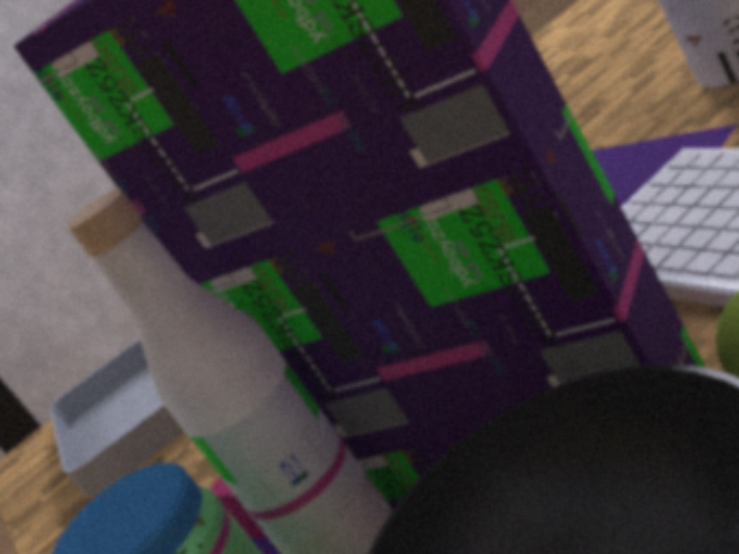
does the spot at <466, 533> sit closer to the lens than the spot at <609, 144> does
(yes/no) Yes.
What is the distance between the spot at <231, 92> and the spot at <353, 526>, measured point to point (meters)? Answer in a sentence. The real-world distance between the spot at <231, 92> and the spot at <353, 526> is approximately 0.224 m.
Say the depth of the spot at <231, 92>. Use meters. Answer in a sentence. Seen from the camera, the spot at <231, 92> lies at a depth of 0.487 m.
Quick one: depth of the spot at <353, 526> (meters)? Answer in a sentence. The z-distance from the camera to the spot at <353, 526> is 0.556 m.
Estimate the distance that separates the spot at <609, 144> and the spot at <468, 407>. Use meters. Answer in a sentence. Measured point to point, the spot at <609, 144> and the spot at <468, 407> are 0.369 m apart.
Say the depth of the spot at <135, 476>. Use meters. Answer in a sentence. The depth at the spot at <135, 476> is 0.515 m.
